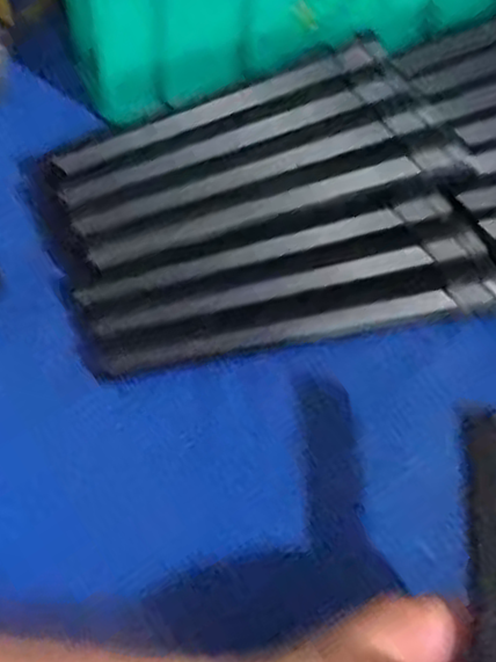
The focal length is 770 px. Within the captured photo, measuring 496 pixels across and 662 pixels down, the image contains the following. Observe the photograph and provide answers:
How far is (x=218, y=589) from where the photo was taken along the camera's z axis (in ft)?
1.33

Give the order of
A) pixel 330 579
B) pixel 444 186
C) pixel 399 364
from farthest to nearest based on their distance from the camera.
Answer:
pixel 444 186, pixel 399 364, pixel 330 579

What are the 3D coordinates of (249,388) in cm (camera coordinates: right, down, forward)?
(0.0, 3.4, 45.7)

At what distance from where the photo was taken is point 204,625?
40.0cm

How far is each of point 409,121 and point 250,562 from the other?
0.30 meters

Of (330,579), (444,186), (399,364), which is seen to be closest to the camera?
(330,579)

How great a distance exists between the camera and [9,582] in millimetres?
399

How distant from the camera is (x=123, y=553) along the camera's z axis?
414 mm

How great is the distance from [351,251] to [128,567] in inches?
9.27

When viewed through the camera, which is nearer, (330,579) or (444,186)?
(330,579)

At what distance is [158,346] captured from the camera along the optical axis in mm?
463

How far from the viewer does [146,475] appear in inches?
17.10

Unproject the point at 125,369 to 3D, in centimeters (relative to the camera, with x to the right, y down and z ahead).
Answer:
(-7.3, 2.3, 45.8)

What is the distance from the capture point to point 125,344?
46.1 cm

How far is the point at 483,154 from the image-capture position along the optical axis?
0.53m

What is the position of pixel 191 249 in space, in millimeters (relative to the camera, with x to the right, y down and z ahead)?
(-36, -51, 480)

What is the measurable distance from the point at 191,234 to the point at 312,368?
0.366 feet

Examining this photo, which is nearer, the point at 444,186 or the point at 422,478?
the point at 422,478

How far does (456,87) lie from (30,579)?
0.43 metres

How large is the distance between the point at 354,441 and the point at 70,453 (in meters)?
0.16

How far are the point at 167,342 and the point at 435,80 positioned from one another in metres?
0.28

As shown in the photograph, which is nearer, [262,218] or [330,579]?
[330,579]

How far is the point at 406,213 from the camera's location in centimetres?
50.6
